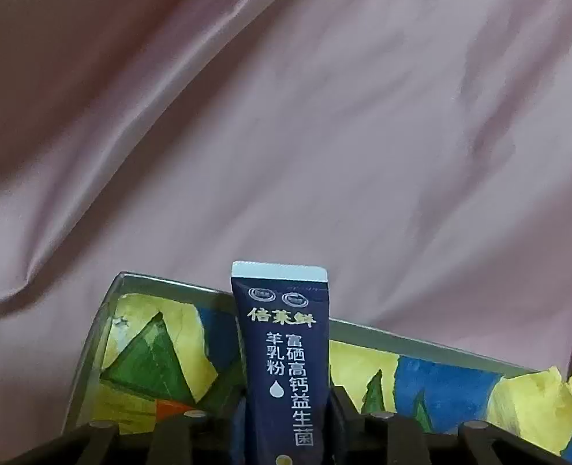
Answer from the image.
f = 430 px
Query: Please tell me the depth of the spot at [316, 444] as seen from the camera. Use millimetres.
Result: Roughly 121 millimeters from the viewpoint.
Query: depth of the box at [94, 352]
Use millimetres.
Result: I'd say 162 millimeters.
Query: Work out how far the spot at [415, 54] is from the camera's viewpoint. Use millimetres.
Result: About 269 millimeters from the camera.
Query: How much distance separates the camera from the spot at [342, 430] in millimetres?
Result: I'd estimate 104 millimeters.
Query: distance from camera to the spot at [104, 274] in millimetres?
Result: I'd estimate 240 millimeters.
Query: I'd like to know which is nearer the camera: the spot at [131, 291] or the spot at [441, 59].
Result: The spot at [131, 291] is nearer.
Query: What's the z-distance of the spot at [429, 159] from the camera in millimetres?
Result: 282 millimeters from the camera.
